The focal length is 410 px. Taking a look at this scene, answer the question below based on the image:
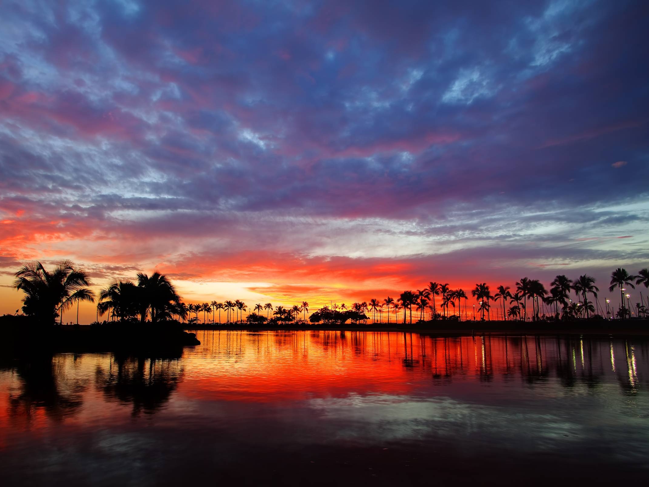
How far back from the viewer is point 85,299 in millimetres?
35583

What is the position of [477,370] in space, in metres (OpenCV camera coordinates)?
(8.17, 6.83, 21.27)

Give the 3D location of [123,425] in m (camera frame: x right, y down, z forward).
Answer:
(-5.18, 4.74, 10.72)

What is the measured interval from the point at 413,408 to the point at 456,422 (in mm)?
2072

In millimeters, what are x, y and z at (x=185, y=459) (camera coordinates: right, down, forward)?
(-2769, 4323, 8209)

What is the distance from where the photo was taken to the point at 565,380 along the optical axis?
57.5 ft

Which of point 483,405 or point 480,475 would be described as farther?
point 483,405

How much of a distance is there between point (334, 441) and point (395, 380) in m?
9.46

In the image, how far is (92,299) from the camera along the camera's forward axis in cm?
3594

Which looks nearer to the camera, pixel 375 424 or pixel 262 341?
pixel 375 424

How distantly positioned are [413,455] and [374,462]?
0.92 metres

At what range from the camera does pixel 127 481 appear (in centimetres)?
720

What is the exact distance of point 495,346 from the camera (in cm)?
3936

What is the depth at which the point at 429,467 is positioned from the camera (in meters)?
7.62

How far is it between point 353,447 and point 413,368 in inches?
581

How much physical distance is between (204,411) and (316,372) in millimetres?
10088

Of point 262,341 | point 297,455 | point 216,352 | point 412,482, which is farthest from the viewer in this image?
point 262,341

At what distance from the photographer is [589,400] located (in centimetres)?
1333

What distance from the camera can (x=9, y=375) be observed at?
19653 mm

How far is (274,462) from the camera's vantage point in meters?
7.98

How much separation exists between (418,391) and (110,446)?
1052 cm

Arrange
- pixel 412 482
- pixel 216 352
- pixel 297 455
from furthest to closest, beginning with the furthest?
pixel 216 352 > pixel 297 455 > pixel 412 482

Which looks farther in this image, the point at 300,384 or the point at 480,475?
the point at 300,384
